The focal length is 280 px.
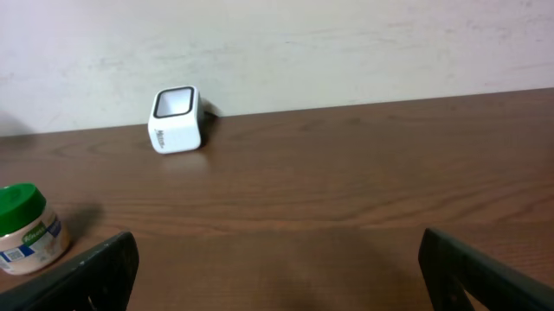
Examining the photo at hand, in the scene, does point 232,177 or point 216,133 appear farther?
point 216,133

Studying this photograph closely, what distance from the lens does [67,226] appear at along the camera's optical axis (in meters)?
0.372

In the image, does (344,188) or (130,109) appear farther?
(130,109)

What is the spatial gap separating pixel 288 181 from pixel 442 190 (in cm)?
19.5

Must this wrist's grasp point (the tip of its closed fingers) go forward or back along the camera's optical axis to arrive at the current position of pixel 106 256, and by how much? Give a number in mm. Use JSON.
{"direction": "back", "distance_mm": 17}

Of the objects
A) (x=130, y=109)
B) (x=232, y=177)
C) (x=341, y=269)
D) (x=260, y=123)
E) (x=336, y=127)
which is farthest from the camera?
(x=130, y=109)

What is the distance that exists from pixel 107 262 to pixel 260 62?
525 millimetres

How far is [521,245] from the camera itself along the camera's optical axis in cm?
26.7

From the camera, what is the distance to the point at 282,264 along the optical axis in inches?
11.08

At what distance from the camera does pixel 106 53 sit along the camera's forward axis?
571 millimetres

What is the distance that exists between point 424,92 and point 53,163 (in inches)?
29.44

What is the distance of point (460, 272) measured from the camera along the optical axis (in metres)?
0.076

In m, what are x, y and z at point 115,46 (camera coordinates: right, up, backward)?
(-0.320, 0.219, -0.562)

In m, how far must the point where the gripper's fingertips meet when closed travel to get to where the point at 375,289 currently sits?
0.197

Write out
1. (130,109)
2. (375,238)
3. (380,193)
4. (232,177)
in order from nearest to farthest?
(375,238) → (380,193) → (232,177) → (130,109)

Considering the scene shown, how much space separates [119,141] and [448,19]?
2.244ft

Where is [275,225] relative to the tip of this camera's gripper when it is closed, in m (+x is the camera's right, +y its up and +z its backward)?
(0.002, -0.048, -0.235)

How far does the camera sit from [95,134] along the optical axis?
2.088 ft

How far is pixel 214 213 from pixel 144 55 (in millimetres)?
394

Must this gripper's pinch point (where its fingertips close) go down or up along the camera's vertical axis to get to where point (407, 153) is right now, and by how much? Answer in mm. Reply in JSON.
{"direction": "up", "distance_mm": 36}

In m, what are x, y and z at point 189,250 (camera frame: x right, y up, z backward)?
(-0.095, -0.107, -0.313)

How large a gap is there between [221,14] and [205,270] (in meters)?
0.443

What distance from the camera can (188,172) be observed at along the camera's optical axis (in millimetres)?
451

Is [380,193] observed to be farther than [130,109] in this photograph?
No

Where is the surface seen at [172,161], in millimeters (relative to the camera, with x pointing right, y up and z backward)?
(-177, -12, -488)

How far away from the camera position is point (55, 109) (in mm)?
648

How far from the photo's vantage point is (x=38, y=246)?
29.8cm
